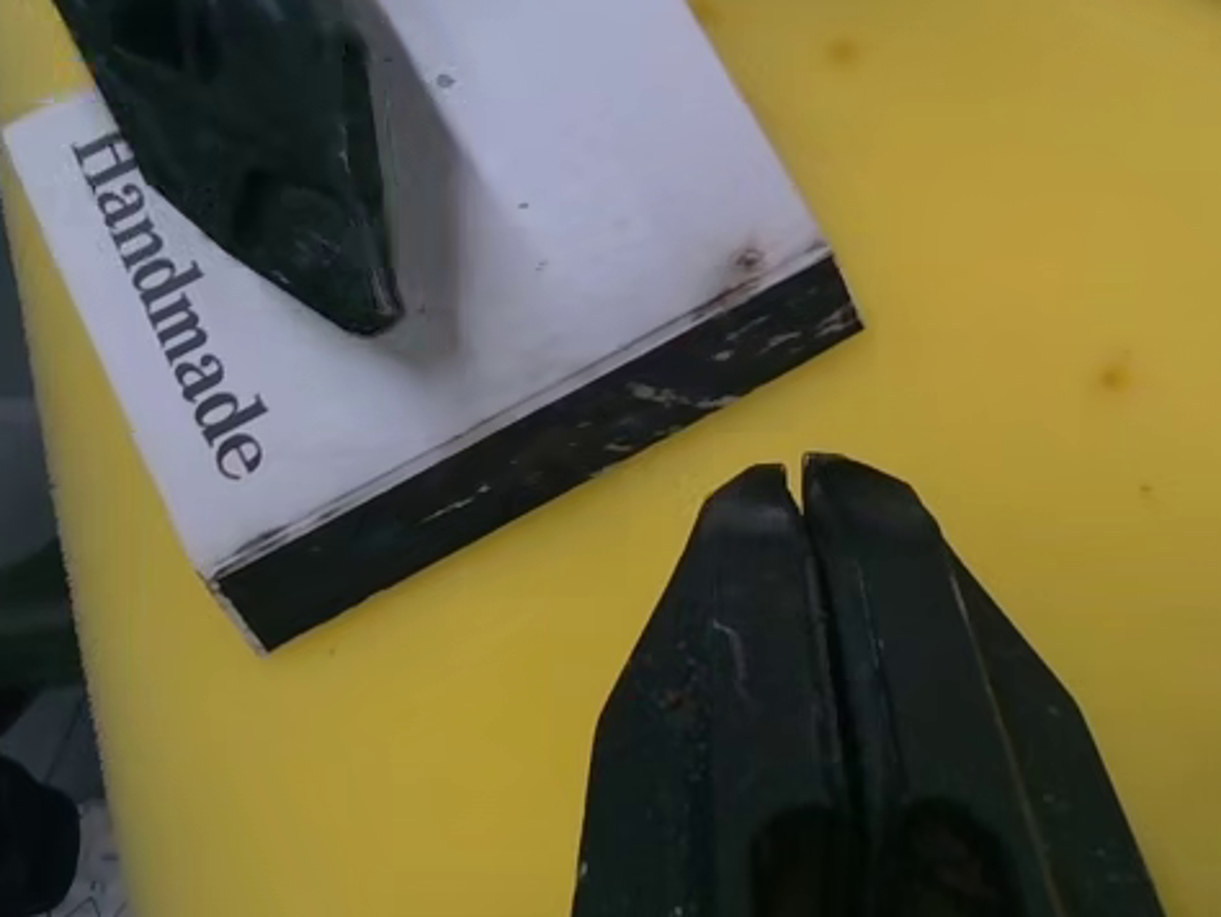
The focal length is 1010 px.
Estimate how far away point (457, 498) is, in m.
0.12
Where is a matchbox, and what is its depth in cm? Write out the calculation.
Pixel: (444, 325)
Edges: (118, 398), (734, 88)
Size in pixels = √((734 - 118)² + (398 - 88)²) = 690 px
True size ≈ 8.2 cm
Distance from the camera = focal length · true size / size in pixels = 1010 · 8.2 / 690 = 12.0 cm
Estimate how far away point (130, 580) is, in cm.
12.7
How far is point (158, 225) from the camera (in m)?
0.12
